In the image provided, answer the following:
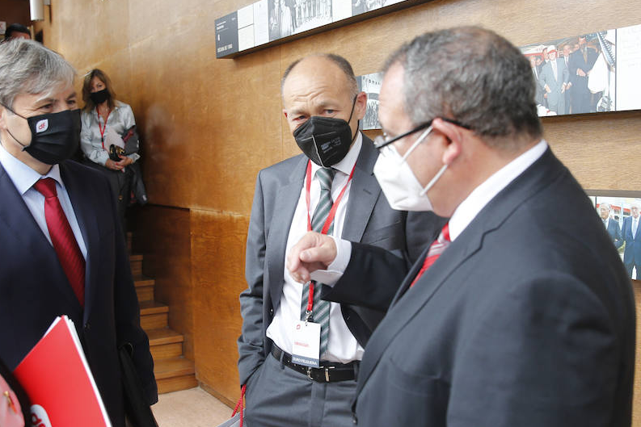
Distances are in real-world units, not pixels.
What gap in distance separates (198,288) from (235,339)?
61cm

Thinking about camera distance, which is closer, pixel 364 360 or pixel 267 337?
pixel 364 360

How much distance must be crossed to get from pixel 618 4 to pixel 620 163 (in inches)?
17.8

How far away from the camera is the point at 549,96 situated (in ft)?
7.07

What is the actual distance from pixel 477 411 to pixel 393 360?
18 centimetres

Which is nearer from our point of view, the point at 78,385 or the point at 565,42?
the point at 78,385

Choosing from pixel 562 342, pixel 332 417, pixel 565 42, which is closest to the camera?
pixel 562 342

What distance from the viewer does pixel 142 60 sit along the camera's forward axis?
5385mm

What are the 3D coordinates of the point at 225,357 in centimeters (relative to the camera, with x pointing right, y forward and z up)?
(-63, 432, -94)

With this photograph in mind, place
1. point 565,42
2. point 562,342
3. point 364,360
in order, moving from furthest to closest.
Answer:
1. point 565,42
2. point 364,360
3. point 562,342

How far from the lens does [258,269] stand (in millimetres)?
2082

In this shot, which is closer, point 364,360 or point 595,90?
point 364,360

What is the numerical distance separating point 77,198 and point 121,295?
35 centimetres

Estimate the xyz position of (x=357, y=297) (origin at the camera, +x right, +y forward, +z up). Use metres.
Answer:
(0.09, 1.61, -0.20)

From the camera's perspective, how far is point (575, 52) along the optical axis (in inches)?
81.7

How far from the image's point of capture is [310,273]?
1.60 meters

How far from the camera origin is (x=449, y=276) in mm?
1002

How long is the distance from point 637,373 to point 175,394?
3365 millimetres

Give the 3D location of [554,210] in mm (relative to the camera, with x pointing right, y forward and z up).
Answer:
(324, 962, 3)

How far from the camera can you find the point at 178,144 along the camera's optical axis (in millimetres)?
4886

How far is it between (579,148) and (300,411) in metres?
1.18

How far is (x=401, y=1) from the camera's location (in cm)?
268

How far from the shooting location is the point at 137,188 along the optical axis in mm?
5287
